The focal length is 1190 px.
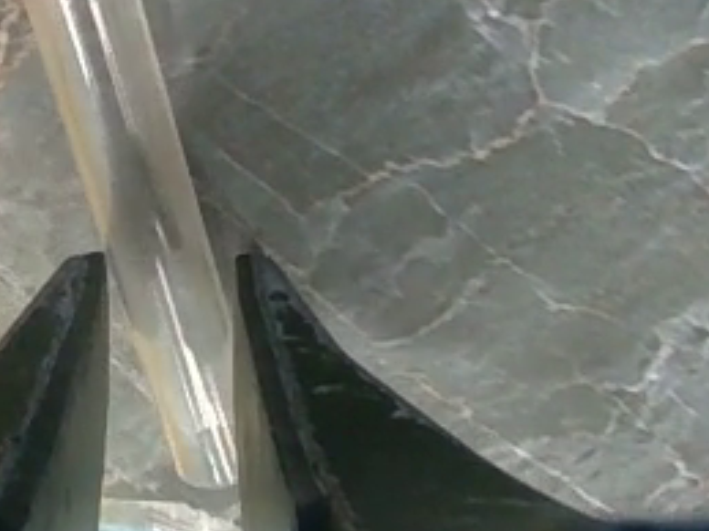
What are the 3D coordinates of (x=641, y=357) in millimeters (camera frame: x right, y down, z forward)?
(32, 10, 143)

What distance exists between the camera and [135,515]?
0.601 feet

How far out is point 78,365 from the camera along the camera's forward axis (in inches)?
4.36

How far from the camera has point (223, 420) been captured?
168 mm

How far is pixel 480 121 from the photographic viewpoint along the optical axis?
0.424ft

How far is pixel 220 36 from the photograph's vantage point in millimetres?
131

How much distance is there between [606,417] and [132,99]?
0.068m

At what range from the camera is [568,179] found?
13.1 cm

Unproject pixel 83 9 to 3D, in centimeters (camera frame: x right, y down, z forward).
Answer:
(-3.1, -2.9, 13.0)

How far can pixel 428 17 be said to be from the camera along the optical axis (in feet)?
0.404

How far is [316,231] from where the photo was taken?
0.145m

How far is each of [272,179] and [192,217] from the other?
0.042 feet

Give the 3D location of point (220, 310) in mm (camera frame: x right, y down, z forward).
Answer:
(-18, 6, 156)

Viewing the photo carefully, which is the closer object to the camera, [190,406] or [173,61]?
[173,61]

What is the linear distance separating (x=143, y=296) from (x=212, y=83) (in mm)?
33

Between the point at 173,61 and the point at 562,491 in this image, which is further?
the point at 562,491

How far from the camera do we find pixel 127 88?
136mm

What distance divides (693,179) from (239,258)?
0.053m
